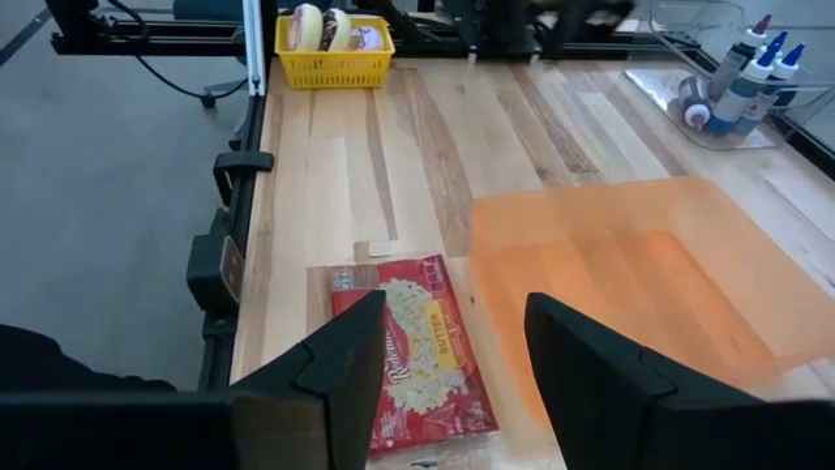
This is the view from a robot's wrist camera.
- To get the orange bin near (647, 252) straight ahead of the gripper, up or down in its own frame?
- Move the gripper down.
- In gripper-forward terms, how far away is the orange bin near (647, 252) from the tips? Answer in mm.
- 307 millimetres more.
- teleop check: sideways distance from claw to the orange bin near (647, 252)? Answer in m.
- 0.23 metres right, approximately.
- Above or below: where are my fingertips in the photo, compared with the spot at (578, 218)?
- The fingertips appear below the spot at (578, 218) in the photo.
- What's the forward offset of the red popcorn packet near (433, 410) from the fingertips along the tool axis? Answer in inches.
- Still 5 inches.
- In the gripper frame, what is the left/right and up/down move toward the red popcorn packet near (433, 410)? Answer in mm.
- It's 1 millimetre right and 160 millimetres down.
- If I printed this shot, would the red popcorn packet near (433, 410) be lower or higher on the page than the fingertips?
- The red popcorn packet near (433, 410) is lower in the shot.
